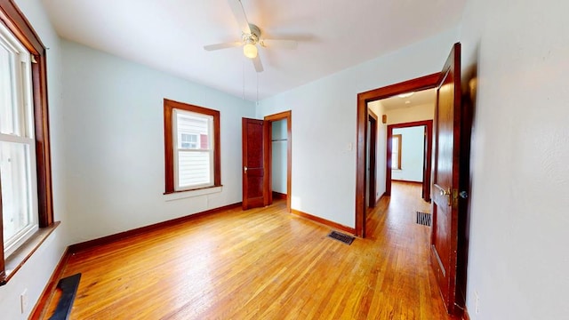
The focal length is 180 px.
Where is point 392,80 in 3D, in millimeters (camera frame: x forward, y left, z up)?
(2250, -1380, 1017)

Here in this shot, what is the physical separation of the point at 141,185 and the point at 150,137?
74 cm

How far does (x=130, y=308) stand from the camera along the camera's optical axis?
138cm

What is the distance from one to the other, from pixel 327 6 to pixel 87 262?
357 cm

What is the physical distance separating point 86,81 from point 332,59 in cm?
316

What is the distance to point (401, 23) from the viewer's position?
174 centimetres

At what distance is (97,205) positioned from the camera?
2301mm

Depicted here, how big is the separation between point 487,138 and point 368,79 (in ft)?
5.58

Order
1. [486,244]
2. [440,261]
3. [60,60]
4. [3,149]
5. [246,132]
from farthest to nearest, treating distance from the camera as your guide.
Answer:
[246,132] > [60,60] > [440,261] > [3,149] > [486,244]

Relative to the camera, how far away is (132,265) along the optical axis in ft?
6.27

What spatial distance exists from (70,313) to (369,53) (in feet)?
12.5

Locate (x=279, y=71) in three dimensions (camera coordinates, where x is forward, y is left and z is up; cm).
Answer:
(276, 8, 138)

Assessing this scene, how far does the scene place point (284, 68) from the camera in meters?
2.67

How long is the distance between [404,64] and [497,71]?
1.38 meters

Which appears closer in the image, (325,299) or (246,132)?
(325,299)

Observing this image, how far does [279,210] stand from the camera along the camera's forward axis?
379 centimetres

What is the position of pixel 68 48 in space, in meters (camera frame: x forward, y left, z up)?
(2.07, 2.54, 1.31)

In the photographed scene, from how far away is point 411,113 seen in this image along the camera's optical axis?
496cm

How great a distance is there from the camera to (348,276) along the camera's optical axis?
69.0 inches

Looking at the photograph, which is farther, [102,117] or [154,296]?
[102,117]

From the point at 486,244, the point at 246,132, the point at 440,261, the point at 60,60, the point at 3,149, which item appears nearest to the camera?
the point at 486,244

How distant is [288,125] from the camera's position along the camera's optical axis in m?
3.57

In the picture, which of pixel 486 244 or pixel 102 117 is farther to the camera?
pixel 102 117
